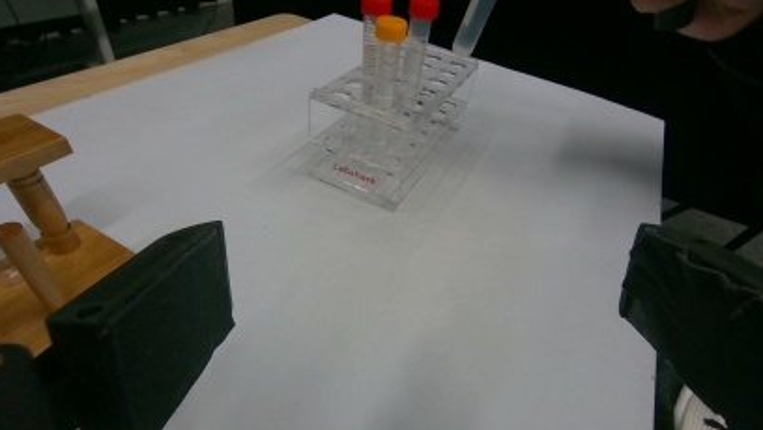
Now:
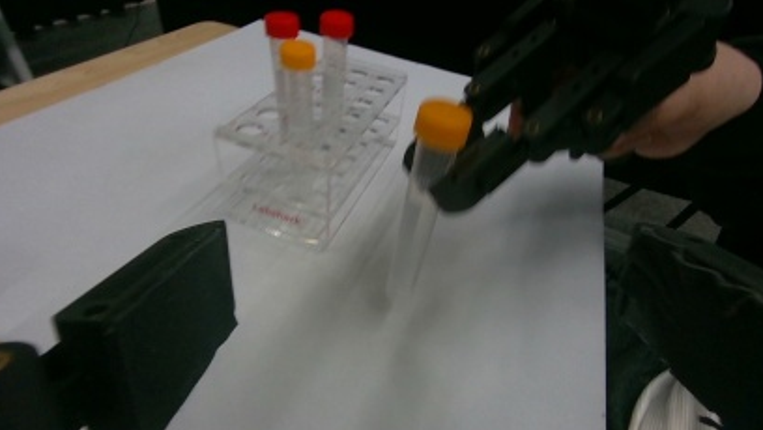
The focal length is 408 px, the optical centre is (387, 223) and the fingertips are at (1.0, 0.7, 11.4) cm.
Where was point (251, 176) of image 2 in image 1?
[334, 139]
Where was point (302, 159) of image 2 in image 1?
[387, 120]
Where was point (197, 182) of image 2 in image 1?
[282, 144]
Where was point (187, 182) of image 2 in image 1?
[274, 143]
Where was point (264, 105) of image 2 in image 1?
[351, 77]
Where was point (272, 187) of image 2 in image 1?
[352, 150]
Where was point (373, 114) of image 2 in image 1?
[446, 93]
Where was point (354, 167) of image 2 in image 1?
[425, 140]
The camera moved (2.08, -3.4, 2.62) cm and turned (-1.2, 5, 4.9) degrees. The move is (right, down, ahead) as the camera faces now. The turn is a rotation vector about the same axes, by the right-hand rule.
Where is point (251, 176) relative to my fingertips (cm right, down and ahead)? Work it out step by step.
Match in image 1: (334, 139)
Lens distortion: small
Corrected for the turn = (334, 139) rotated by (1.2, -5, -4.9) degrees = (289, 135)
Disparity in y = 135 - 176 = -41 px
Pixels from centre = 135 - 223 = -88 px
Depth = (focal length · move down - pixels from centre · move ahead) / disparity = (408 · (-3.4) - (-88) · 2.62) / (-41) = (-1387.2 - (-230.56)) / (-41) = -1156.64 / (-41) = 28.2 cm
Right of the camera = (x - centre x) · depth / focal length = (251 - 387) · 28.2 / 408 = -9.4 cm
Down from the camera = (y - centre y) · depth / focal length = (176 - 223) · 28.2 / 408 = -3.2 cm
From the fingertips = (right, down, depth) - fingertips = (-9.4, -3.2, 28.2) - (1.0, 0.7, 11.4) = (-10.4, -3.9, 16.8) cm
Is that point where the fingertips would close? no
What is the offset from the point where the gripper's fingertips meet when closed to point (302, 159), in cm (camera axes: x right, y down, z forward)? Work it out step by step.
Match in image 1: (387, 120)
Lens distortion: small
Corrected for the turn = (387, 120) rotated by (1.2, -5, -4.9) degrees = (342, 112)
Disparity in y = 112 - 159 = -47 px
Pixels from centre = 112 - 223 = -111 px
Depth = (focal length · move down - pixels from centre · move ahead) / disparity = (408 · (-3.4) - (-111) · 2.62) / (-47) = (-1387.2 - (-290.82)) / (-47) = -1096.38 / (-47) = 23.3 cm
Right of the camera = (x - centre x) · depth / focal length = (302 - 387) · 23.3 / 408 = -4.9 cm
Down from the camera = (y - centre y) · depth / focal length = (159 - 223) · 23.3 / 408 = -3.7 cm
From the fingertips = (right, down, depth) - fingertips = (-4.9, -3.7, 23.3) - (1.0, 0.7, 11.4) = (-5.9, -4.4, 11.9) cm
Is that point where the fingertips would close? no
